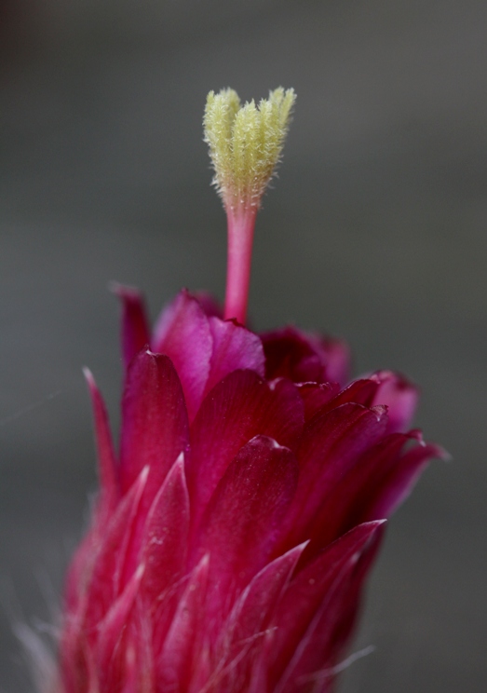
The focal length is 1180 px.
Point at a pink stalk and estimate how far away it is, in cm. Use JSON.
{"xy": [238, 262], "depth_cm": 7.2}
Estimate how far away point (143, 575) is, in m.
0.07
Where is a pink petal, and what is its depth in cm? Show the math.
Pixel: (245, 516)
Edge pixels: (211, 613), (275, 441)
Span in the image = √((275 − 211)² + (613 − 441)²) = 184 px
Physical span ≈ 1.1 cm
Depth = focal length × physical span / span in the image = 1180 × 1.1 / 184 = 7.1 cm
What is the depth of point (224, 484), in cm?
6.9
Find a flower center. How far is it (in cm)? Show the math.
Pixel: (244, 174)
Edge pixels: (233, 318), (250, 101)
Span in the image = √((250 − 233)² + (318 − 101)²) = 218 px
Physical span ≈ 1.3 cm
Depth = focal length × physical span / span in the image = 1180 × 1.3 / 218 = 7.0 cm
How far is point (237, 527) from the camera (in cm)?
7.0
